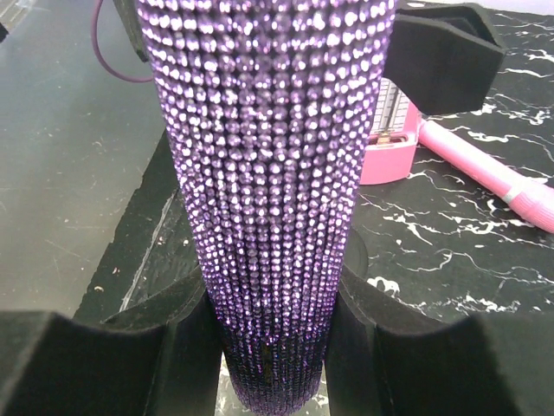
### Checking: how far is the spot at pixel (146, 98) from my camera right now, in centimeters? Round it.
roughly 54 centimeters

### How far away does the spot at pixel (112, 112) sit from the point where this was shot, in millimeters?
roughly 527 millimeters

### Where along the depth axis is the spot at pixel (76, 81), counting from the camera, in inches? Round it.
roughly 22 inches

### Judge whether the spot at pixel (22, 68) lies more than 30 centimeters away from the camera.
yes

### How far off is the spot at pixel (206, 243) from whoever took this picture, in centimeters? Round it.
roughly 8 centimeters

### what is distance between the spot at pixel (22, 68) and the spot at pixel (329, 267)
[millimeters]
roughly 724 millimeters

